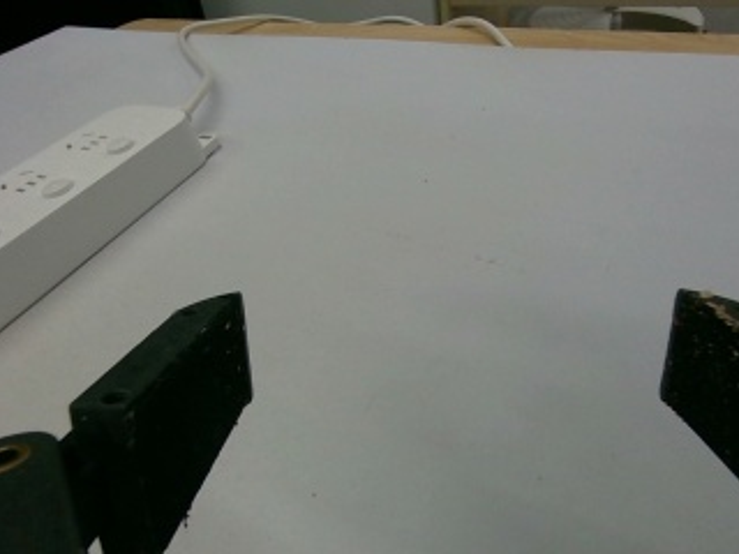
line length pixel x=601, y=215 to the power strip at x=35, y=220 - 10 inches.
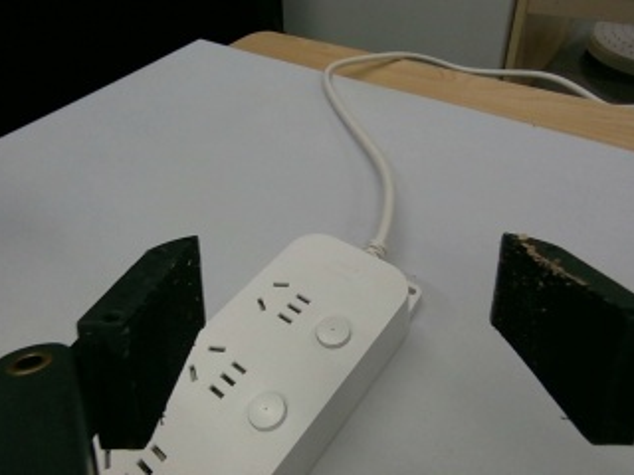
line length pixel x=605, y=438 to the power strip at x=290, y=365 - 5 inches.
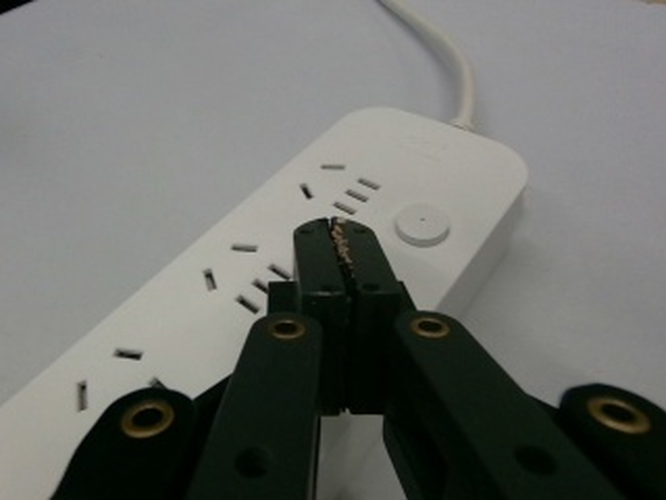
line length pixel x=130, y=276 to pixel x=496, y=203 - 5 inches.
